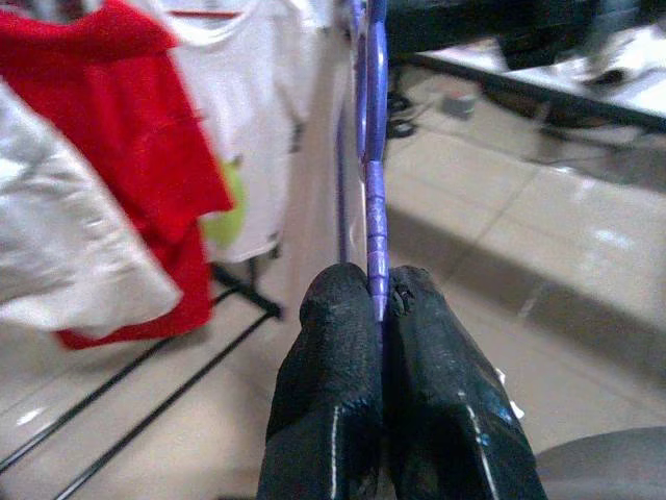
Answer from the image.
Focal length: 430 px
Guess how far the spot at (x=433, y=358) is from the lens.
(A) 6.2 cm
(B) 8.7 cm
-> (A) 6.2 cm
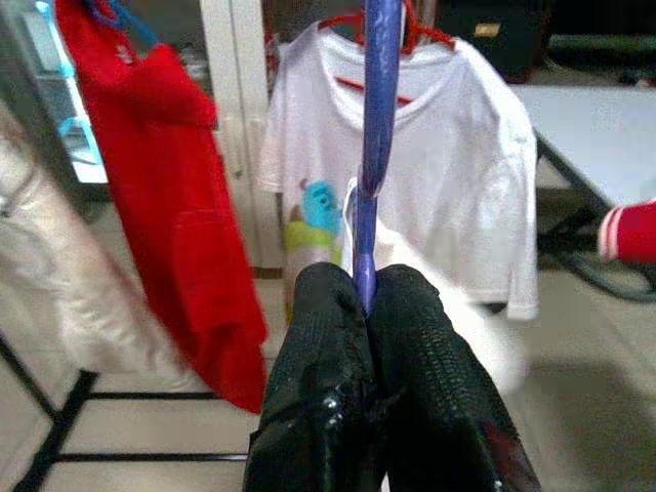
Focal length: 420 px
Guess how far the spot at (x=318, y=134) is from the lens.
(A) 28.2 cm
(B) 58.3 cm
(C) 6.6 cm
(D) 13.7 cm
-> (B) 58.3 cm
